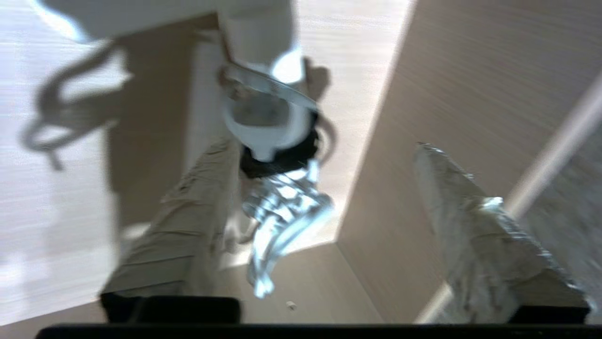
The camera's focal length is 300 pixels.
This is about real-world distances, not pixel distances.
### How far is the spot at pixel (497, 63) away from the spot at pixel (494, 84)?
Roughly 1.7cm.

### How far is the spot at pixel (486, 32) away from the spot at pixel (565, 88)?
Roughly 7.9cm.

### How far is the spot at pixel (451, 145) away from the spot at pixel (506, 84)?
Roughly 7.8cm.

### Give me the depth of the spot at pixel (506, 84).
It's roughly 25.4cm from the lens.

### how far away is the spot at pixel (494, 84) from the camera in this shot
Somewhere near 26.3cm.

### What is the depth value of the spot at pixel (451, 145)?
31.4cm, roughly.

